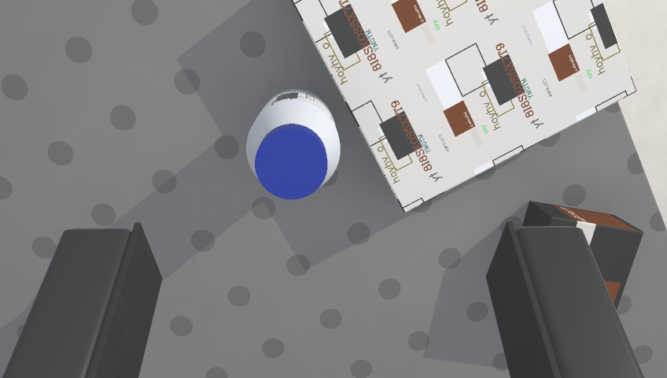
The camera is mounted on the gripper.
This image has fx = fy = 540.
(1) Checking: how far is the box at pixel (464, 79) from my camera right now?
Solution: 0.284 meters
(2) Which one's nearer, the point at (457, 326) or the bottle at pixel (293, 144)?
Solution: The bottle at pixel (293, 144)
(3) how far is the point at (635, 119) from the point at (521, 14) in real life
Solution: 0.854 meters
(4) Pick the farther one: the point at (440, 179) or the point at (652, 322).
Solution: The point at (652, 322)
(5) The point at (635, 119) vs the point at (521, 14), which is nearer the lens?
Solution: The point at (521, 14)
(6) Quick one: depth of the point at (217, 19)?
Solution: 0.303 meters
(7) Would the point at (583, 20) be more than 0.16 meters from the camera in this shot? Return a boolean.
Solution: True
